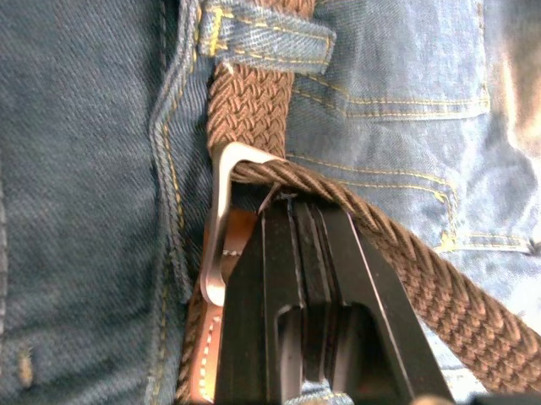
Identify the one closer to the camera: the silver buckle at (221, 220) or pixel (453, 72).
the silver buckle at (221, 220)

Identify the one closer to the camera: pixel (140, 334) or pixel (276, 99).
pixel (140, 334)

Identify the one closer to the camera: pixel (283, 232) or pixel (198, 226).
pixel (283, 232)

